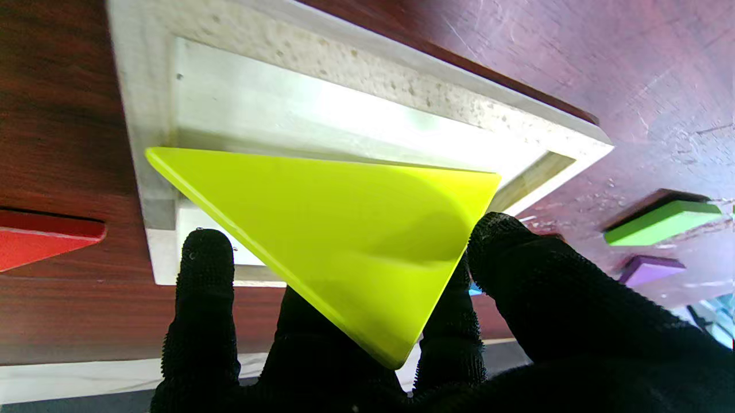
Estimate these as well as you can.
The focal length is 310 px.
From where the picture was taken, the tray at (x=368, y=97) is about 10 centimeters away.
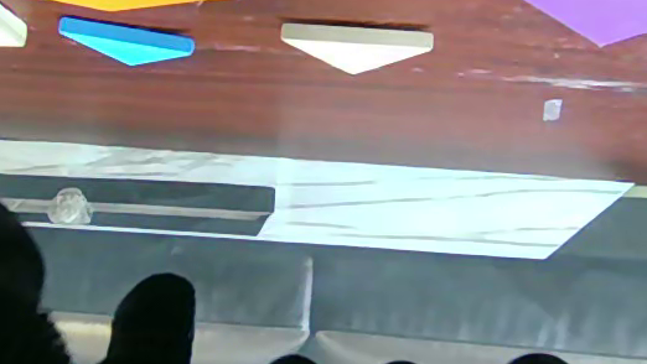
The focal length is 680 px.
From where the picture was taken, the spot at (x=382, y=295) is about 64 centimeters away.
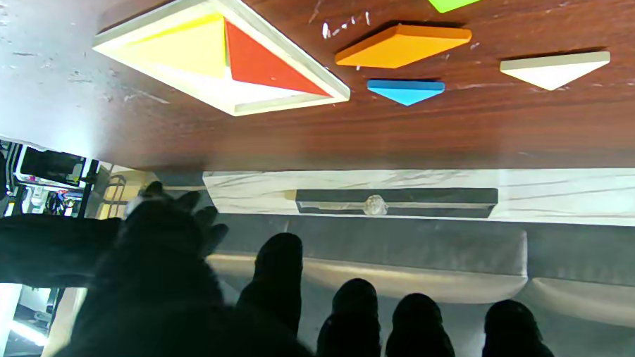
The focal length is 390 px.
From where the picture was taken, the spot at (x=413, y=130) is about 45 centimeters away.
